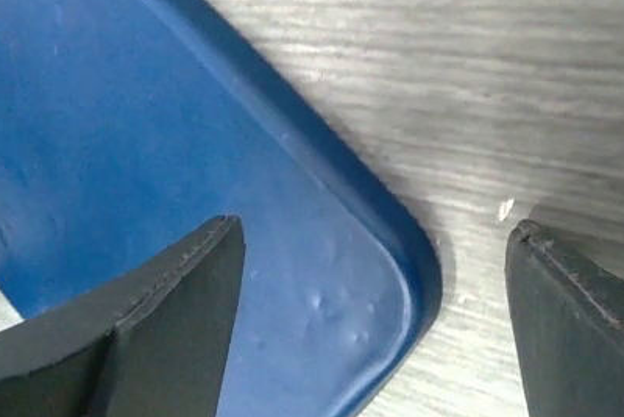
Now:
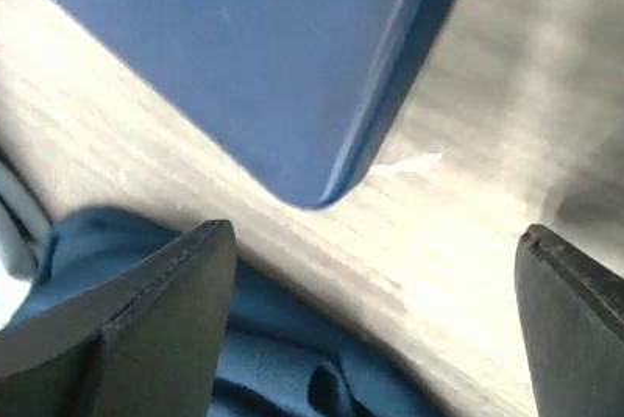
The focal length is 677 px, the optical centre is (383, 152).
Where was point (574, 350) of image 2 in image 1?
on the gripper
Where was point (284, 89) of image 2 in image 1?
out of view
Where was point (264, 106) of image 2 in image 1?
out of view
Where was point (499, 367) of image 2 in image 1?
out of view
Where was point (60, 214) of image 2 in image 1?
out of view
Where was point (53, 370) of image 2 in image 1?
on the gripper
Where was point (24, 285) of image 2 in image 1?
out of view
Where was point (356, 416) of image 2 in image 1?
out of view
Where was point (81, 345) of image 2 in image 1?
on the gripper
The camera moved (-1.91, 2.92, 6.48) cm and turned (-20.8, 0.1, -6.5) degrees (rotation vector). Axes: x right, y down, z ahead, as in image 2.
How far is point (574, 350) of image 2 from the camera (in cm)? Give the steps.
Match in image 1: it moves with the camera, so can't triangulate
Estimated depth ≈ 10.2 cm
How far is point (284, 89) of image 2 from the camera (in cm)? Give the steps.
Match in image 1: out of view, so can't triangulate
Estimated depth ≈ 17.1 cm
